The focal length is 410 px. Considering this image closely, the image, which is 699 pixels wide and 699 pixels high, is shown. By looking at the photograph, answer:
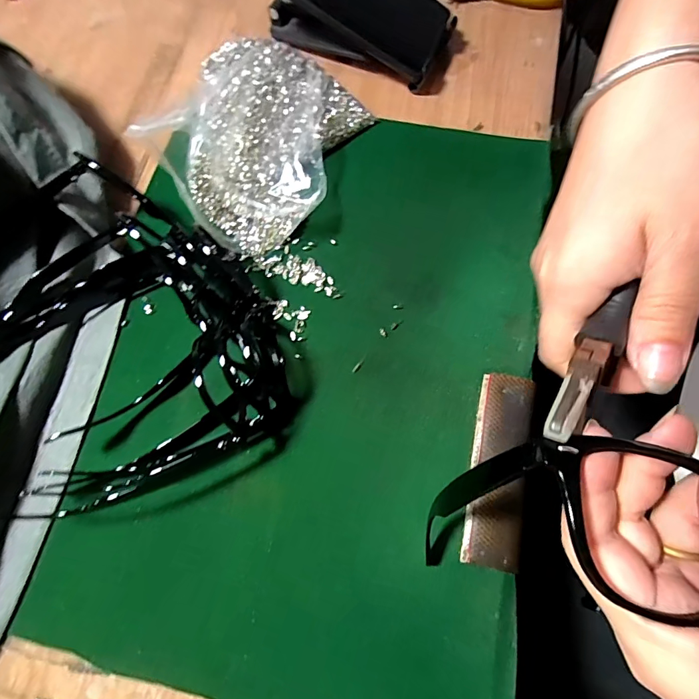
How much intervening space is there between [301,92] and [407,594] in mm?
366

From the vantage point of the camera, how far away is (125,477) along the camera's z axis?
25.7 centimetres

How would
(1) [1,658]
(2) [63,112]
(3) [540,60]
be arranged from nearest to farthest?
1. (1) [1,658]
2. (2) [63,112]
3. (3) [540,60]

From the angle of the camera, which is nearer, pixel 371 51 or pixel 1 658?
pixel 1 658

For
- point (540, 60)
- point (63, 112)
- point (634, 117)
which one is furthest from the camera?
point (540, 60)

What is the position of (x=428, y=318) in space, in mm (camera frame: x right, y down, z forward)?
(57, -22, 296)

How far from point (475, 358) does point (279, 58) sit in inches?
11.09

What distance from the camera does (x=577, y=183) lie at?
0.154 m

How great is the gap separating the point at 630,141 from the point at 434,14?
1.034 feet

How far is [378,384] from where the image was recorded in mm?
283

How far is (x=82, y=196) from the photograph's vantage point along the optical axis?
0.305 meters

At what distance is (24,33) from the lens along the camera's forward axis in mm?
401

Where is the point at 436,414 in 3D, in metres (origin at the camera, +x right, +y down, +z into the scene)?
(0.058, 0.044, 0.276)

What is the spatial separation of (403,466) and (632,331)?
0.529ft

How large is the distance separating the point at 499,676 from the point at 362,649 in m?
0.077

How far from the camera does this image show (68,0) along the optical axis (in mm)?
405

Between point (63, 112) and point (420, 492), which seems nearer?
point (420, 492)

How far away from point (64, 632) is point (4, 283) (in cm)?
22.8

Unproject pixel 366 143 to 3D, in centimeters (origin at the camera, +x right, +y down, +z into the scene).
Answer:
(1.4, -16.9, 33.8)

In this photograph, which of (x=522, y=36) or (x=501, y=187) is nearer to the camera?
(x=501, y=187)

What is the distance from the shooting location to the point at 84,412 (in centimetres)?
28.5

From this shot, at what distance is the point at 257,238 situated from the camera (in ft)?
1.040

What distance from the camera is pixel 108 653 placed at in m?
0.245
